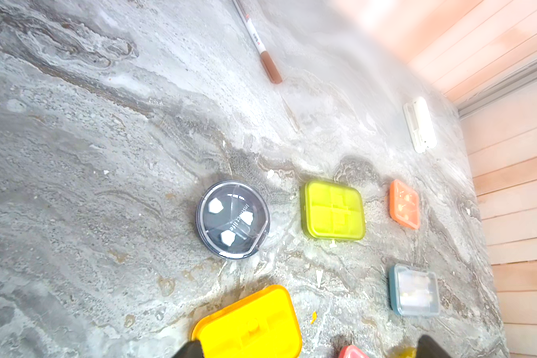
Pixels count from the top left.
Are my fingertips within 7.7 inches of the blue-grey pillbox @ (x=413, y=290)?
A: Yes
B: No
B
